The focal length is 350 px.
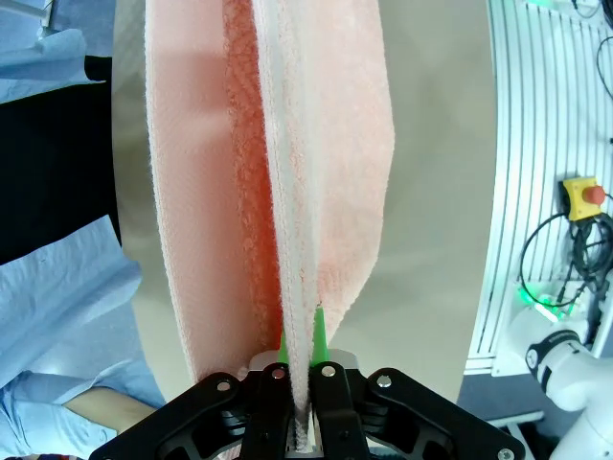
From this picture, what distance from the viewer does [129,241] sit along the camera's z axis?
21.16 inches

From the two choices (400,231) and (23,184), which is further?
(400,231)

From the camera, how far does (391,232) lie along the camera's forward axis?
49.4 centimetres

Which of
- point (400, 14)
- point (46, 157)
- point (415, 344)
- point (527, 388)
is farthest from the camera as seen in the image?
point (527, 388)

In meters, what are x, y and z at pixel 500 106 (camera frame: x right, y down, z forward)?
(0.370, -0.244, 0.555)

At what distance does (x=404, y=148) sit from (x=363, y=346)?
319mm

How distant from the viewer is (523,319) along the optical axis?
62.5cm

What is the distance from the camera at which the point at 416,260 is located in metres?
0.50

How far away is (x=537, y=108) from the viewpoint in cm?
54.4

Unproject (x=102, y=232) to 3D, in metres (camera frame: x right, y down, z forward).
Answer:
(-0.313, -0.005, 0.476)

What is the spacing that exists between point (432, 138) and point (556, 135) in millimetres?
350

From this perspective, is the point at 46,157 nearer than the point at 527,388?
Yes

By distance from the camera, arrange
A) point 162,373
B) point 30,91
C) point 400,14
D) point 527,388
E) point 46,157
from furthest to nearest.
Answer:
point 527,388
point 162,373
point 400,14
point 46,157
point 30,91

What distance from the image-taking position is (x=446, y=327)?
1.721 ft

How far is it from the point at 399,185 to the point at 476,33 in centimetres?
26.4

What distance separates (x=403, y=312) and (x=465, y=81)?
0.36m

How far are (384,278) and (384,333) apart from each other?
9.8 centimetres

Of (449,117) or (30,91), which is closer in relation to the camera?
(30,91)

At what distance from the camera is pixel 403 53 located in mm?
426

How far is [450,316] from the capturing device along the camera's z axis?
1.704 ft

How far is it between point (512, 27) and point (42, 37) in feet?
2.61

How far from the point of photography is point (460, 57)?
0.42 meters

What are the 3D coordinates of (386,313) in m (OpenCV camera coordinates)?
(0.128, 0.122, 0.527)
